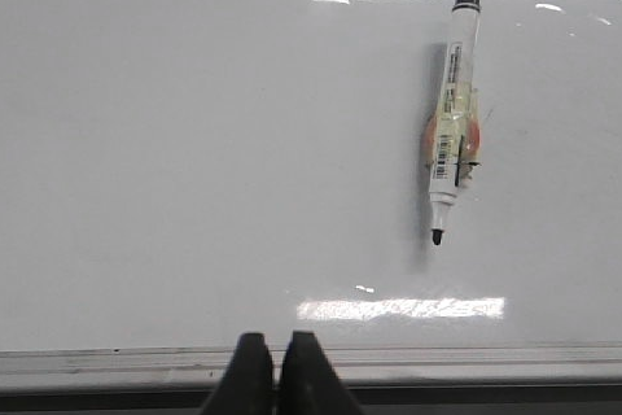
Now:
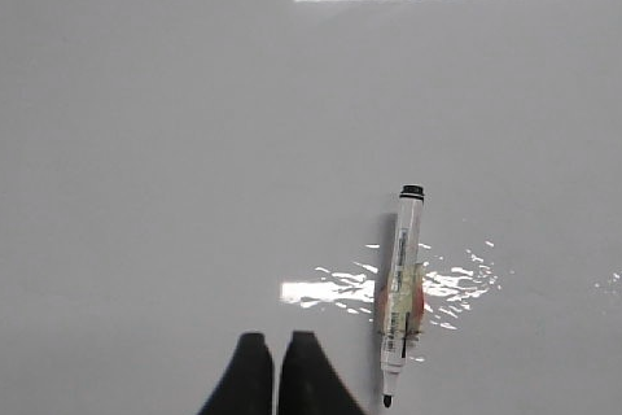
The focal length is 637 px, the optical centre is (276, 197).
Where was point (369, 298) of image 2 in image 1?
[414, 134]
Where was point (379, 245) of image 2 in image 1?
[423, 77]
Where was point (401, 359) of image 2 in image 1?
[454, 188]
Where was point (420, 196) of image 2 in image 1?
[476, 7]
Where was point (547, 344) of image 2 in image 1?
out of view
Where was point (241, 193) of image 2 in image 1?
[265, 18]
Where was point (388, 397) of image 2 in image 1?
[438, 232]
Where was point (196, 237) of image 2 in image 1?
[213, 63]
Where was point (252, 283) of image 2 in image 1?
[276, 113]
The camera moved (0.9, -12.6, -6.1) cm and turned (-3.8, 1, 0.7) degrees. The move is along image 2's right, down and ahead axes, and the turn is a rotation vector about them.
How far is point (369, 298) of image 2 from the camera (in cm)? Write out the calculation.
Match in image 1: (414, 134)
Lens distortion: small
Corrected for the turn = (414, 134) rotated by (3.8, -1, -0.7) degrees = (403, 90)
Disparity in y = 90 − 298 = -208 px
Pixels from centre = 90 − 197 = -107 px
Depth = (focal length × move down − pixels from centre × move ahead) ÷ disparity = (637 × (-12.6) − (-107) × (-6.1)) ÷ (-208) = (-8026.2 − 652.7) ÷ (-208) = -8678.9 ÷ (-208) = 41.7 cm
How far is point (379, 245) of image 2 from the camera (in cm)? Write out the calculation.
Match in image 1: (423, 77)
Lens distortion: small
Corrected for the turn = (423, 77) rotated by (3.8, -1, -0.7) degrees = (412, 31)
Disparity in y = 31 − 245 = -214 px
Pixels from centre = 31 − 197 = -166 px
Depth = (focal length × move down − pixels from centre × move ahead) ÷ disparity = (637 × (-12.6) − (-166) × (-6.1)) ÷ (-214) = (-8026.2 − 1012.6) ÷ (-214) = -9038.8 ÷ (-214) = 42.2 cm
